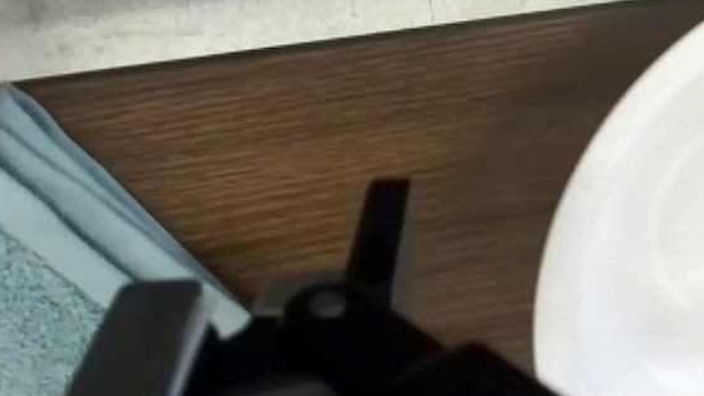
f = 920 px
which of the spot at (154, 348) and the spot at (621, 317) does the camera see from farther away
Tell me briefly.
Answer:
I'd go with the spot at (621, 317).
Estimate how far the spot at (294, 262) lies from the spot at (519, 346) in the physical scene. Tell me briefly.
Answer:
Estimated: 9.1 centimeters.
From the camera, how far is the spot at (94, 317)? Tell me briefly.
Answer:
That's 30.6 centimeters.
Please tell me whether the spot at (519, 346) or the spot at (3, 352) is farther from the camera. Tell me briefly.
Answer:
The more distant is the spot at (519, 346).
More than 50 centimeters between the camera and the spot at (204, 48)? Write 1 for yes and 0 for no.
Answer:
1
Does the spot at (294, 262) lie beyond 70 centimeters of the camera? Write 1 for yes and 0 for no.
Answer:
0
